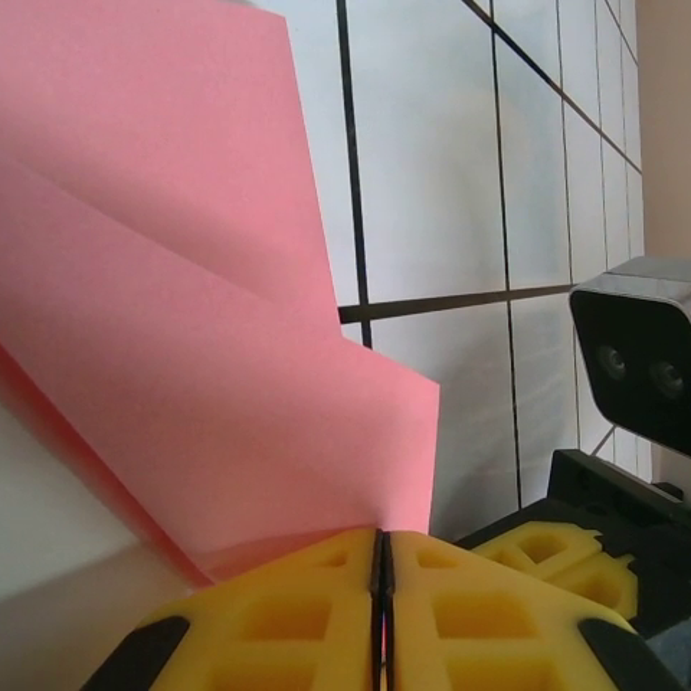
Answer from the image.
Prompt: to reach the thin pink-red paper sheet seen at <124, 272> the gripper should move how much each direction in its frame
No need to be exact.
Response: You'd move 32 millimeters left, 50 millimeters up and 3 millimeters back.

